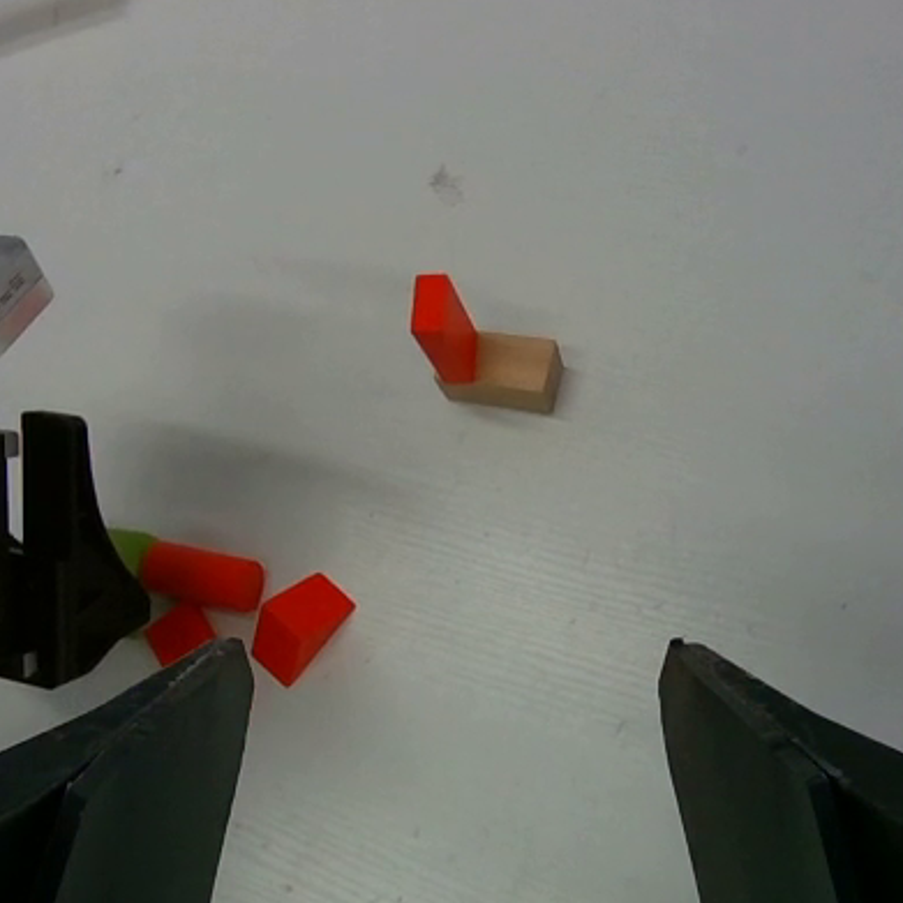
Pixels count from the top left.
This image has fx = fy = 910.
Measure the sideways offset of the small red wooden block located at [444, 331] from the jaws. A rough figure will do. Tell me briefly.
Roughly 3 mm to the left.
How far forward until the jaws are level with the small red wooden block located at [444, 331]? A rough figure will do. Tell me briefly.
Around 203 mm to go.
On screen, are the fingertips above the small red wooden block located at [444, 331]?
No.
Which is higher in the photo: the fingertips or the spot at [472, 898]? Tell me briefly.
The fingertips are higher in the photo.
